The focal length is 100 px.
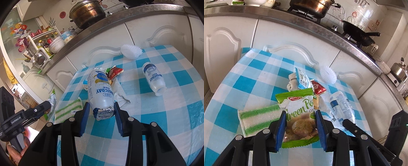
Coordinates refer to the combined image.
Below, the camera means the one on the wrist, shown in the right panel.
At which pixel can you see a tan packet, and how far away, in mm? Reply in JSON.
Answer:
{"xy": [316, 103], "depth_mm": 272}

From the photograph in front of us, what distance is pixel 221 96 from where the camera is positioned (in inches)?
6.35

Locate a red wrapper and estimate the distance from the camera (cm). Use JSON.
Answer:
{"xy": [318, 88], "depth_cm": 33.4}

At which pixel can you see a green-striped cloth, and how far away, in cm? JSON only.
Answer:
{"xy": [259, 119], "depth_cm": 15.8}

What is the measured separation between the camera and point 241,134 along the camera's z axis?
13.5 centimetres

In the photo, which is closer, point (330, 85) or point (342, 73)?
point (330, 85)

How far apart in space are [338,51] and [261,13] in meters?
0.395

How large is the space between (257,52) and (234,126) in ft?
1.096

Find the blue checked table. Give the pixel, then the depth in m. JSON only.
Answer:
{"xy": [243, 87], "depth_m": 0.218}

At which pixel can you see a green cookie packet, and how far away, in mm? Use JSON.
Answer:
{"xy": [298, 111], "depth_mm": 117}

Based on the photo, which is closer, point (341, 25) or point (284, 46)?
point (284, 46)

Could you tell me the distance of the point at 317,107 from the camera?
27.0cm

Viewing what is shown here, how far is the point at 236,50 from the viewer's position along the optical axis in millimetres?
373

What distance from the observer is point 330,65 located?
0.497m

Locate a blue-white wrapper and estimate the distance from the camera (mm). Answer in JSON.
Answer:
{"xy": [302, 79], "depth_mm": 281}

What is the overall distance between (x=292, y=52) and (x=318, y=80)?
180 mm

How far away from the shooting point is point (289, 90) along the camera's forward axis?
0.866ft

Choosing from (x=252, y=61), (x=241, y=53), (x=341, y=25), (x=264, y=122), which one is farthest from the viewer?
(x=341, y=25)

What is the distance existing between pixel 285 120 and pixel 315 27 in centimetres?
36.4

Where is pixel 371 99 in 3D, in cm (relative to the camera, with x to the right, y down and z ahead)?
(49.4, 11.5, 58.9)

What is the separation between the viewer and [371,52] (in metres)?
0.762

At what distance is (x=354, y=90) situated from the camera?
64.1 centimetres

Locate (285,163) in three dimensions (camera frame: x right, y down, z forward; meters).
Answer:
(-0.038, 0.156, 0.134)
